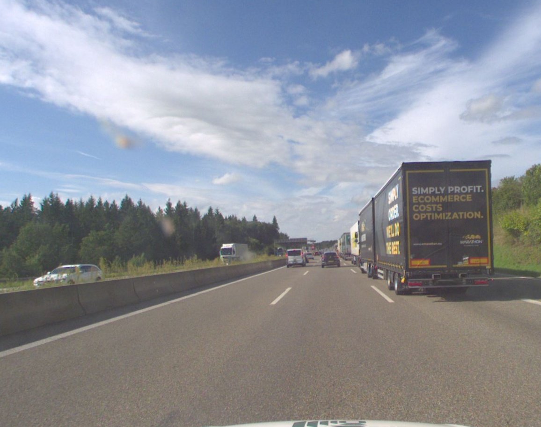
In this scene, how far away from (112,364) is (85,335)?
3.04 meters

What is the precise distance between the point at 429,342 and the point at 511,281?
12904 millimetres

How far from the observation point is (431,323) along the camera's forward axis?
349 inches

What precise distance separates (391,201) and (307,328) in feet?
17.3

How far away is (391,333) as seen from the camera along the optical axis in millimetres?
8036

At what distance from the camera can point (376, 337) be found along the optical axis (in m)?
7.70

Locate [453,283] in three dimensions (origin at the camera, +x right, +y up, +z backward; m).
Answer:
(5.41, -2.04, -12.74)

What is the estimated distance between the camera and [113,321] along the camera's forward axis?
11.2 metres

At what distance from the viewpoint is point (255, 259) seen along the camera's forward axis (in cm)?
4508

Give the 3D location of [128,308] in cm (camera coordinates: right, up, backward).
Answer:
(-414, -285, -1391)

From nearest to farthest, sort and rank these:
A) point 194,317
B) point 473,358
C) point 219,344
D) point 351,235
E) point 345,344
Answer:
point 473,358 < point 345,344 < point 219,344 < point 194,317 < point 351,235

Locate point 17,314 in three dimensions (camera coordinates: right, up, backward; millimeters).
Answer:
(-5347, -2181, -10306)

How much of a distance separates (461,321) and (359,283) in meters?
11.6

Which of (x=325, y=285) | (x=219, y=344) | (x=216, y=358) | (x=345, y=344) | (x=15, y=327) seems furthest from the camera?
(x=325, y=285)

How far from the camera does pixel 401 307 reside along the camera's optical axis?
38.2ft

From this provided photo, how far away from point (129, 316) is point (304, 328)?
17.0ft

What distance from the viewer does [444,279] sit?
41.5 feet

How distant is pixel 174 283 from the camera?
20143mm

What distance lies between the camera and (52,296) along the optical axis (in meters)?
11.6

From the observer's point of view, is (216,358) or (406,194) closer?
(216,358)

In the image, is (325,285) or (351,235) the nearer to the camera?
(325,285)

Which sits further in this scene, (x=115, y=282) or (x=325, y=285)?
(x=325, y=285)

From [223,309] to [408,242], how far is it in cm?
555
